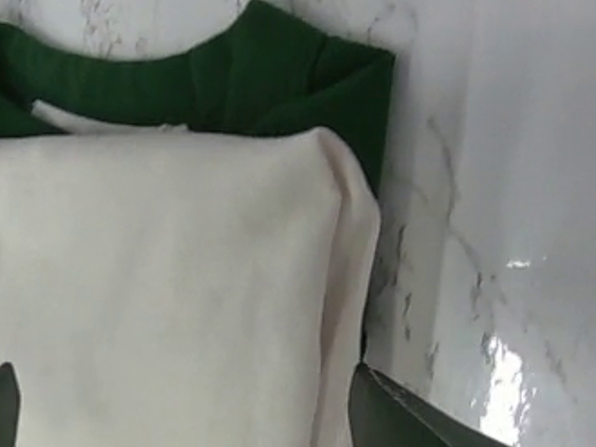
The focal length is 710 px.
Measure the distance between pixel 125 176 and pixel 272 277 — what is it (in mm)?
71

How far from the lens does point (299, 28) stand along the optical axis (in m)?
0.203

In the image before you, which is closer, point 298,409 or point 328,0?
point 298,409

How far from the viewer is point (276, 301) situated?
0.179m

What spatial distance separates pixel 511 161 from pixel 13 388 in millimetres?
125

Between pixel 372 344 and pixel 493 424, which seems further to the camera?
pixel 372 344

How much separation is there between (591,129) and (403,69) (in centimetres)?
5.0

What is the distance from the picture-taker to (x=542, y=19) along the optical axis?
173 millimetres

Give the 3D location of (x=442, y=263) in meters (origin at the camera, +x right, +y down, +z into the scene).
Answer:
(0.037, 0.011, 0.190)

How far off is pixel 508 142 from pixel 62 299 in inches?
6.25

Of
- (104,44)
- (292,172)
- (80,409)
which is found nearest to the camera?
(292,172)

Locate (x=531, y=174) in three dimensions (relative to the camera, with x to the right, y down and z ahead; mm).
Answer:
(53, -11, 176)

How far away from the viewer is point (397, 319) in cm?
19.9

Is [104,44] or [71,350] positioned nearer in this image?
[71,350]

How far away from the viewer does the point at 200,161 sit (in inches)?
7.77

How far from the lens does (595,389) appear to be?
16.8cm

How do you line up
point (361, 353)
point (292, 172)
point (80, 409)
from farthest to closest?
point (80, 409), point (361, 353), point (292, 172)

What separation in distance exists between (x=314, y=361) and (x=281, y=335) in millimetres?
10

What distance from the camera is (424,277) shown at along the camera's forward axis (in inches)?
7.62

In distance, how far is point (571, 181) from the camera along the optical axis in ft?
0.559

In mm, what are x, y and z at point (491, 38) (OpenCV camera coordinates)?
(45, -43, 180)

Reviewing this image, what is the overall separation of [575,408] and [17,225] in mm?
207

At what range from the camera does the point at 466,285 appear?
18.6 centimetres
